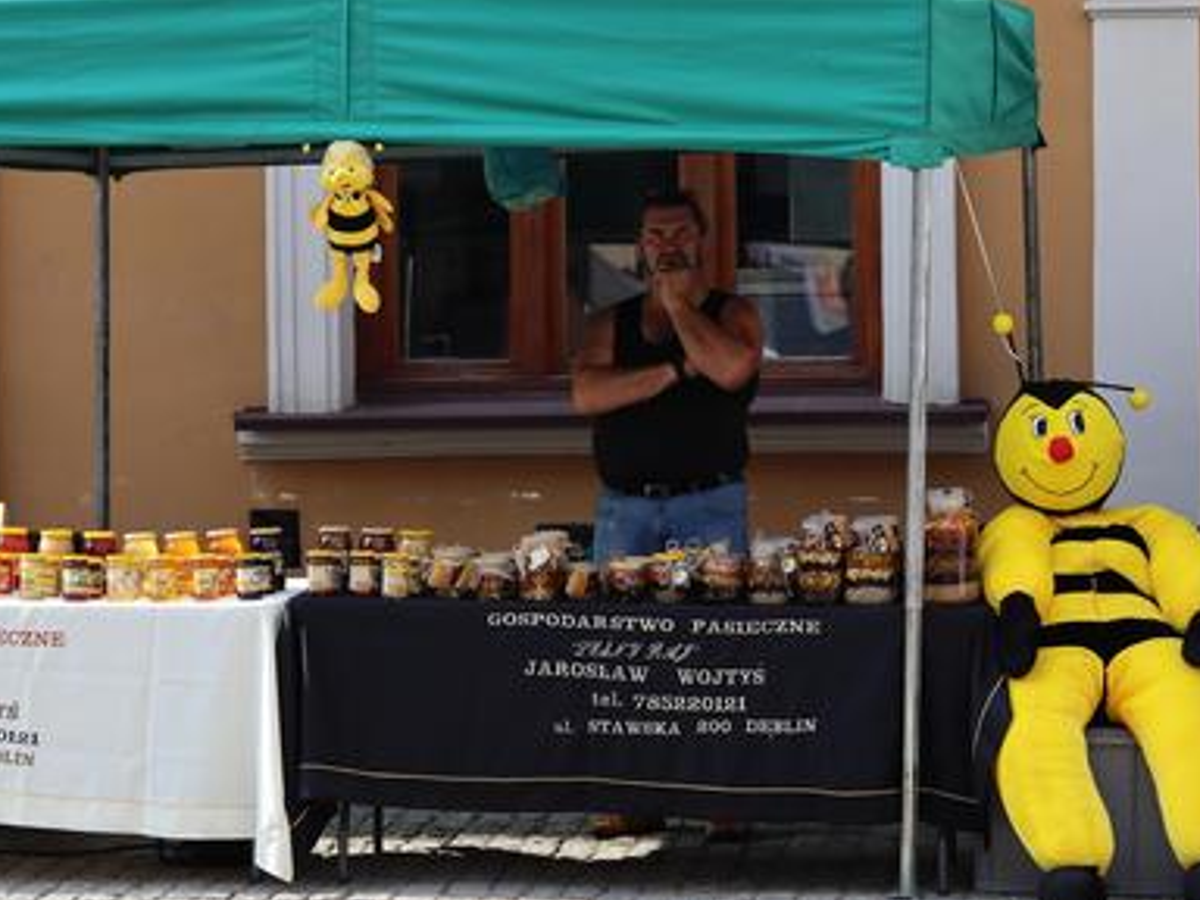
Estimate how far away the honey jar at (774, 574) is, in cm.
729.3
